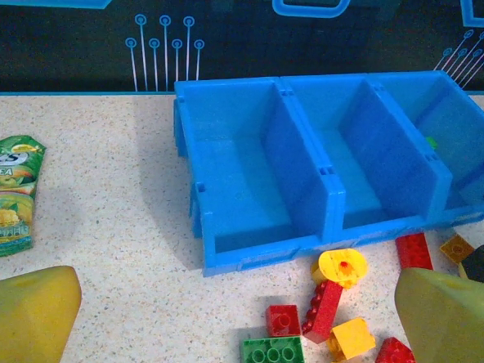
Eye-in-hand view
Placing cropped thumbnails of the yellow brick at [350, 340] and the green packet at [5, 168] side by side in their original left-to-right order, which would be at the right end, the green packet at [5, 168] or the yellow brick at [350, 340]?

The yellow brick.

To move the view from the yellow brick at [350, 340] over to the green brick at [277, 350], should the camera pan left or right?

Left.

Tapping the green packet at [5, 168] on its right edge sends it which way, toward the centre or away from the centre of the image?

Away from the centre.

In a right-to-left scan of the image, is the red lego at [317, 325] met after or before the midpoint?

Before.

